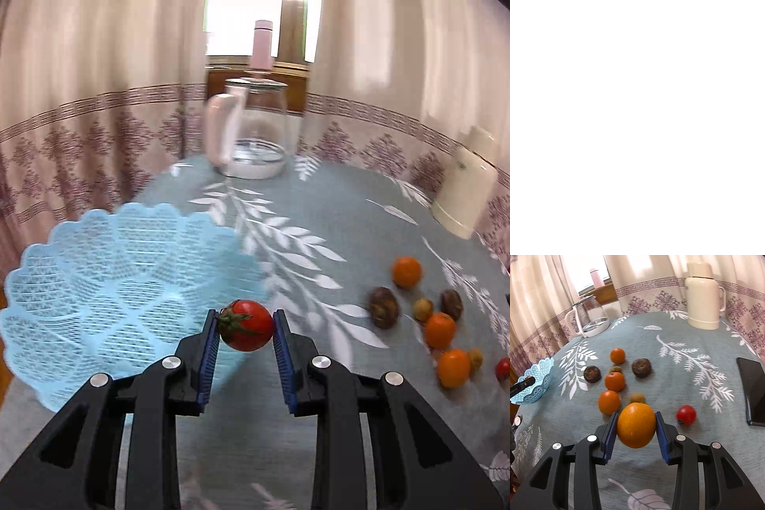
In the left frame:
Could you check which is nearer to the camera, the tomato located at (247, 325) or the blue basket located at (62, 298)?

That's the tomato.

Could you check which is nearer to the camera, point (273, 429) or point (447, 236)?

That's point (273, 429).

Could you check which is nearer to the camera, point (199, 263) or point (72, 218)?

That's point (199, 263).

